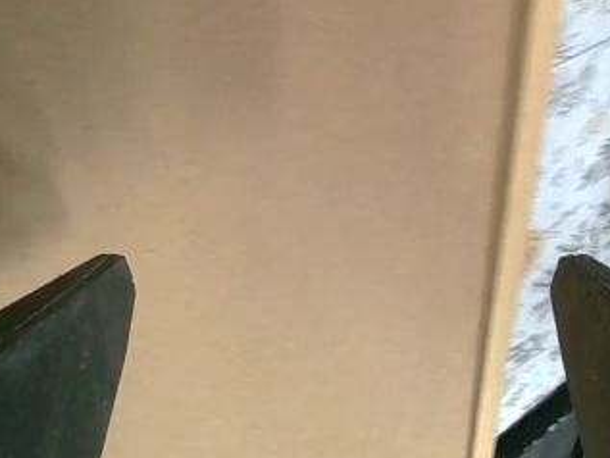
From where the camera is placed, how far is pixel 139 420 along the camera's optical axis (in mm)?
210

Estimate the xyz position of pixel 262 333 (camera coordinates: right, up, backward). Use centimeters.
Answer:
(-1.1, -2.8, -22.7)

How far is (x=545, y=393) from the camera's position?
1.405 ft

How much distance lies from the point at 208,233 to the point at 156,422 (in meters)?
0.054

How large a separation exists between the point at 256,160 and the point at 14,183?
57mm

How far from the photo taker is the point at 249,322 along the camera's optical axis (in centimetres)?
22.1

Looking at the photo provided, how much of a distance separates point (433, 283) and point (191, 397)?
0.095 meters

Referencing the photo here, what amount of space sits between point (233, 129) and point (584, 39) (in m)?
0.157

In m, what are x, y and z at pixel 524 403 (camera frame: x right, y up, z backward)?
(0.109, -0.086, -0.413)

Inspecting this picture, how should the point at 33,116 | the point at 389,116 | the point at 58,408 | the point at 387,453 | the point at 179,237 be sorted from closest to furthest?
the point at 58,408 → the point at 33,116 → the point at 179,237 → the point at 389,116 → the point at 387,453

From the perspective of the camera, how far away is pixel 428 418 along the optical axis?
0.322 metres

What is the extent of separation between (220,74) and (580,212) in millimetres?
226

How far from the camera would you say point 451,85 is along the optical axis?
0.230 meters

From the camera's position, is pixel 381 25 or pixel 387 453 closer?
pixel 381 25

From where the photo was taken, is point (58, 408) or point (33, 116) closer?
point (58, 408)

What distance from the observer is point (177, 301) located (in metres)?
0.199

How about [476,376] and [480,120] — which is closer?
[480,120]

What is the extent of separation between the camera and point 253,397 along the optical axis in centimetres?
23.8

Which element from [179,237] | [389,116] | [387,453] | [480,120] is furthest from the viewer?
[387,453]

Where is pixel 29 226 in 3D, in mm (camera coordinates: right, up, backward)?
(-52, 1, -161)

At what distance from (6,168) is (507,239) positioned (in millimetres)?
190

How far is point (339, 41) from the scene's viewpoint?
0.626 ft

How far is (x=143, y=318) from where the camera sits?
0.193m
